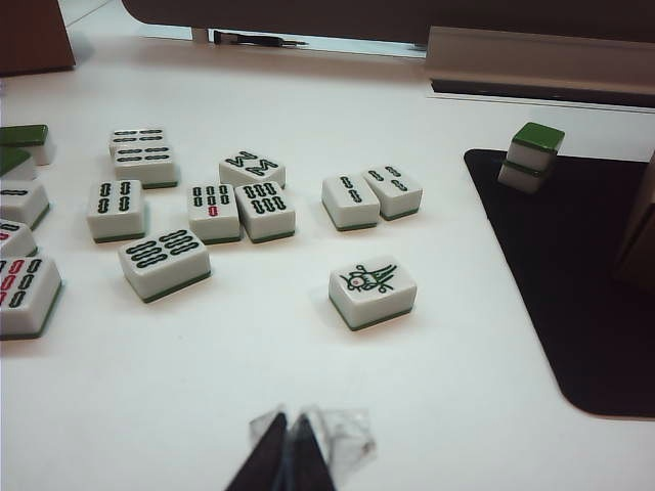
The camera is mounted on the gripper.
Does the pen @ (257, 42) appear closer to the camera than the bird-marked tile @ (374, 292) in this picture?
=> no
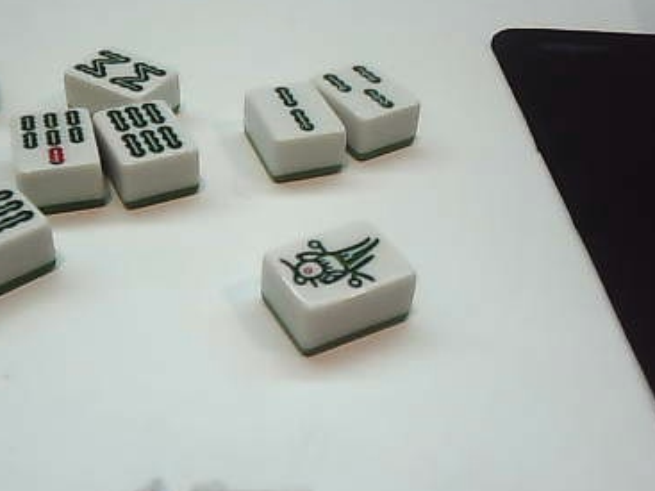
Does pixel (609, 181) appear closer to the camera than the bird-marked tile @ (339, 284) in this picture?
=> no
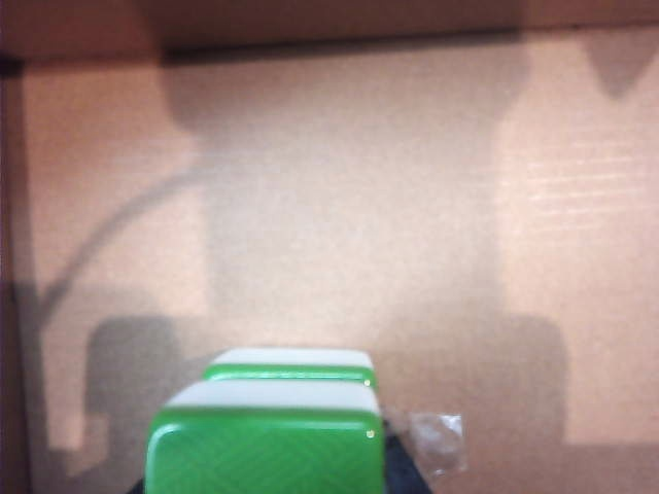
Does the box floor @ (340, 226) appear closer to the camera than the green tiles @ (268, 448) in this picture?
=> no
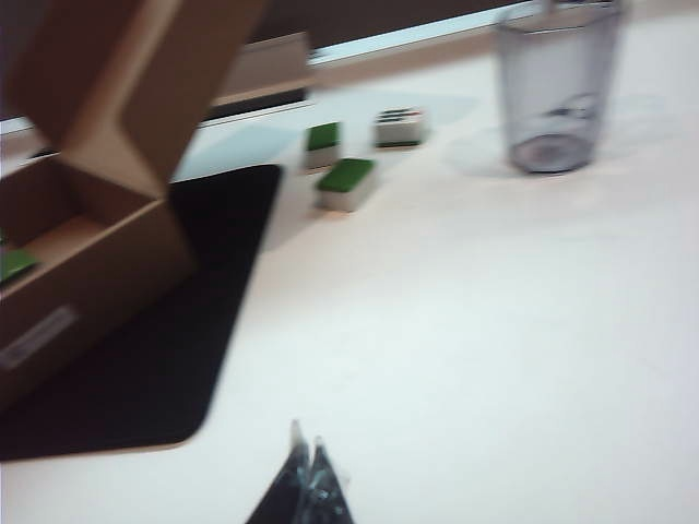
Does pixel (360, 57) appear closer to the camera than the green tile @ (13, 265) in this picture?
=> no
